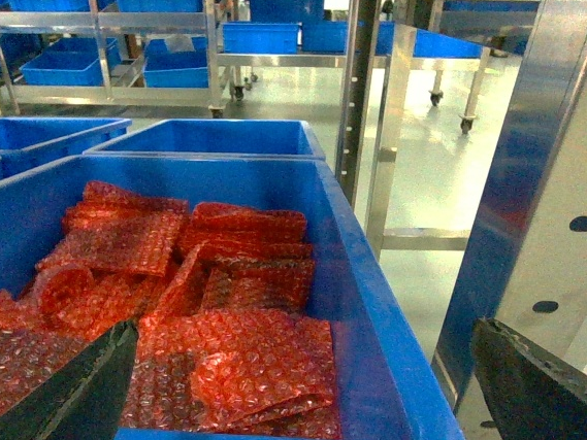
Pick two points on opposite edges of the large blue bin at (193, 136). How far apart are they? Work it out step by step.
True size ≈ 34.2 cm
Opposite edges: (125, 135), (317, 140)
Apparent size = √((317 − 125)² + (140 − 135)²) = 192 px
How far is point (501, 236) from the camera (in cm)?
21.1
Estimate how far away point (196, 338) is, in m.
0.28
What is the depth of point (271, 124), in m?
0.97
